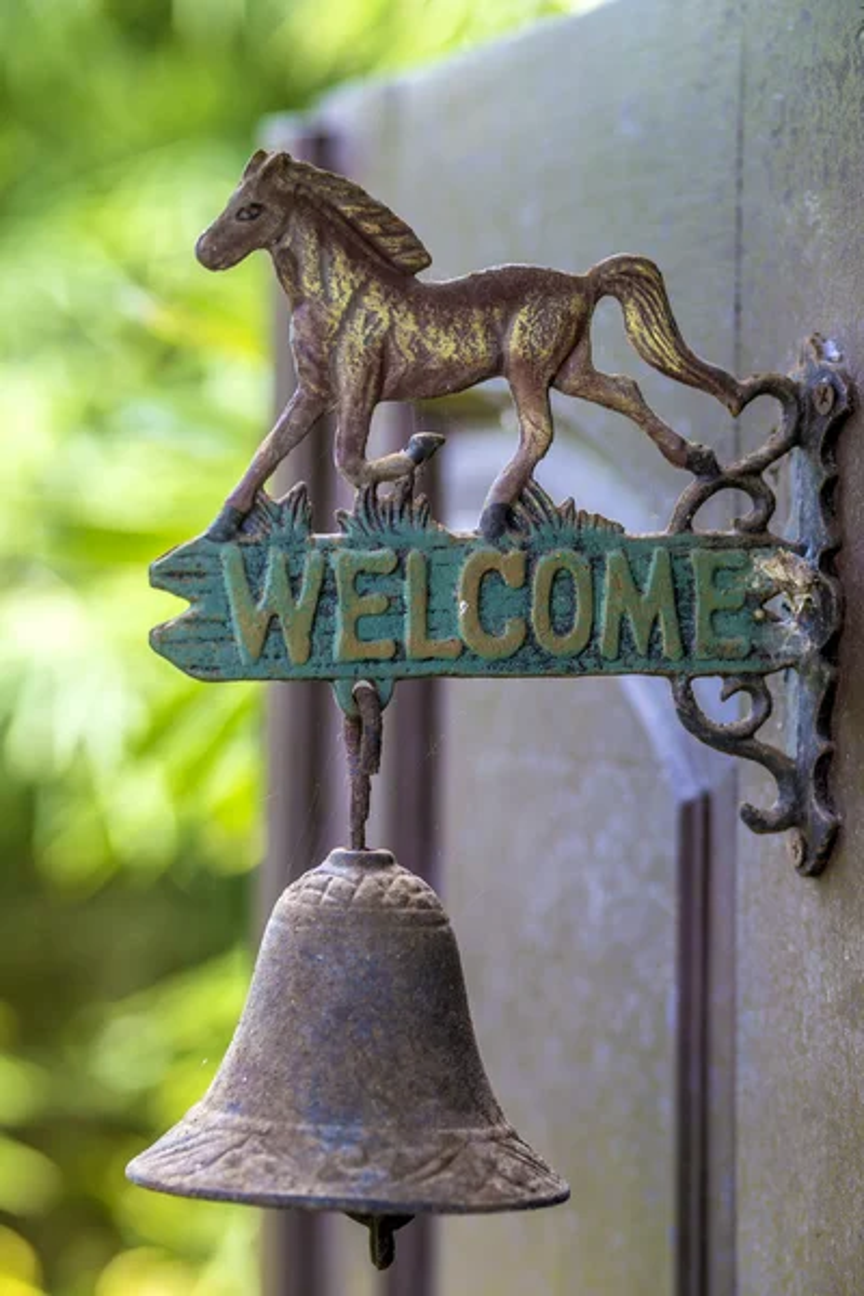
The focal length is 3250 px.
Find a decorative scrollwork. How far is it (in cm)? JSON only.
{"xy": [800, 592], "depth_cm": 83.6}
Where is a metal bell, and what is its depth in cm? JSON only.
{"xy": [353, 1068], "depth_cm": 80.0}
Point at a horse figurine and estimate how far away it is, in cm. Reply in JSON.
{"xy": [435, 331], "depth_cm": 82.7}
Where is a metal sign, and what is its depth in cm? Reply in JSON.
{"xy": [521, 534], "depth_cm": 82.4}
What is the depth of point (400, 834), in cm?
124.9
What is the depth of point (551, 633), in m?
0.819
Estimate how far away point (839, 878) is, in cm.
85.9
